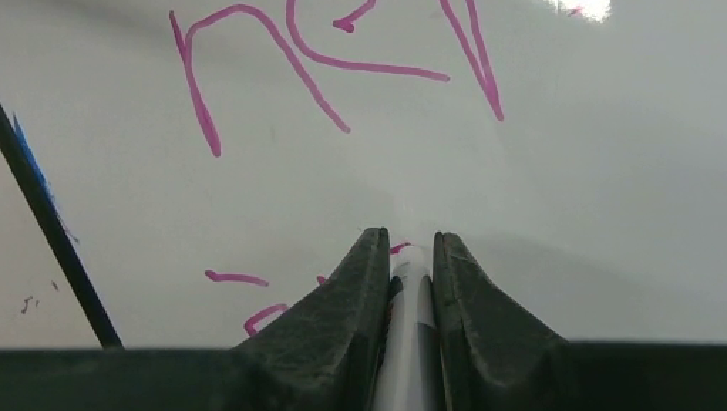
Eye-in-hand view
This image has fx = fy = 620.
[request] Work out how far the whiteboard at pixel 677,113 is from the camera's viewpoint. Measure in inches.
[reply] 6.7
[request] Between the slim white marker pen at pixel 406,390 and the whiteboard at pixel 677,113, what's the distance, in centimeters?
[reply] 12.8
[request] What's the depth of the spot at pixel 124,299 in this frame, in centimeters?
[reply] 19.2
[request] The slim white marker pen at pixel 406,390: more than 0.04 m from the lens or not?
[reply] yes
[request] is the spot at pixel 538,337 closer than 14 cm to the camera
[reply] yes
